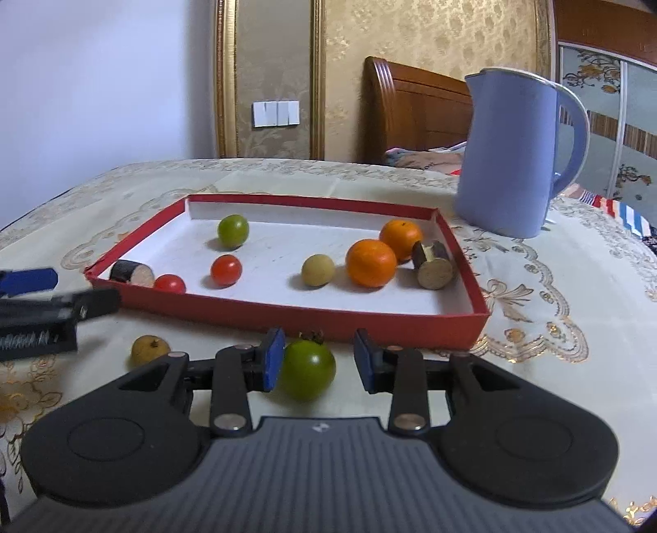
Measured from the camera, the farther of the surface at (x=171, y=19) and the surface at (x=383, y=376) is the surface at (x=171, y=19).
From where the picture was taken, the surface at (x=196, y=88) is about 872 mm away.
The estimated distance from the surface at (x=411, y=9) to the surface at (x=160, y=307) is 1612 mm.
